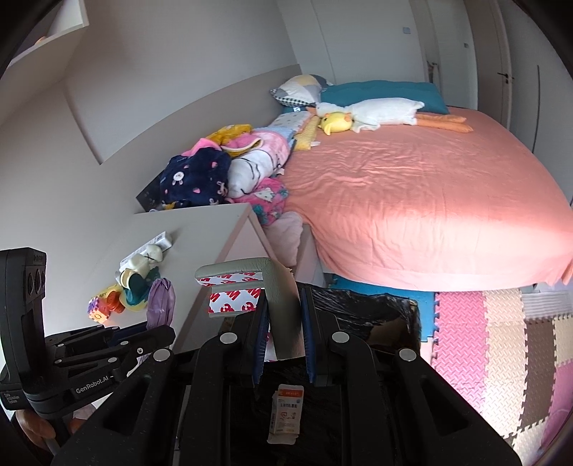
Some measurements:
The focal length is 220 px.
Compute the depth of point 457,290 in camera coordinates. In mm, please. That's 772 mm.
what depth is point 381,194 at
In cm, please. About 77.2 cm from the camera.
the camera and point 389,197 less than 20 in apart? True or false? false
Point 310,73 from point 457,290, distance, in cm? That's roughly 273.3 cm.
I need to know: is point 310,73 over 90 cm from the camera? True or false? true
